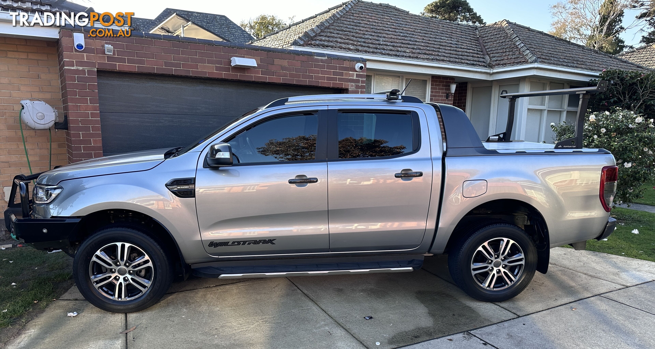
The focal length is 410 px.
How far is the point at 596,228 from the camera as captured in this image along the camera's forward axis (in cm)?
412

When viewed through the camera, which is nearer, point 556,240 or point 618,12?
point 556,240

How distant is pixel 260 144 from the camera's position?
3904 mm

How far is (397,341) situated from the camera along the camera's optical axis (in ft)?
10.8

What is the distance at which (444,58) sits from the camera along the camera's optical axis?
36.3ft

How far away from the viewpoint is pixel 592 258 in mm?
5477

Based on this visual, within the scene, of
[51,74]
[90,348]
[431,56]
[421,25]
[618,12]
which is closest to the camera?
[90,348]

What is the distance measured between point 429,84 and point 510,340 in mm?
8773

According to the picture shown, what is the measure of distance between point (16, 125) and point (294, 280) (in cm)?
522

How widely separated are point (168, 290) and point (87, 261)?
0.89m

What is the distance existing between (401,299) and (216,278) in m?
1.86

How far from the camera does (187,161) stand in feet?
12.2

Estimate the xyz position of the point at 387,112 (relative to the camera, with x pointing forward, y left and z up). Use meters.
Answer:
(4.06, -0.59, 0.62)

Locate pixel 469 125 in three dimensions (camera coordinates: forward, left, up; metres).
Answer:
(4.04, -1.40, 0.48)

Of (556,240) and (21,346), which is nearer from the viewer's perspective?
(21,346)

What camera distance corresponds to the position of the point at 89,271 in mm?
3670

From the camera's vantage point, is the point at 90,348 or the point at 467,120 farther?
the point at 467,120

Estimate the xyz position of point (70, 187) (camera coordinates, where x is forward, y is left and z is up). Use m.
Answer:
(3.68, 2.31, -0.11)

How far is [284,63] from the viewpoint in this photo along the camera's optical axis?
7352 millimetres

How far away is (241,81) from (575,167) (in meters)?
5.31

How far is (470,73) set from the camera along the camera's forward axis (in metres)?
11.3

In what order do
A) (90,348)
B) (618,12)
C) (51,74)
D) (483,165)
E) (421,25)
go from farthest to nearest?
(618,12) > (421,25) > (51,74) > (483,165) > (90,348)

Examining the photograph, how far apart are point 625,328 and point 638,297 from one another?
877 mm
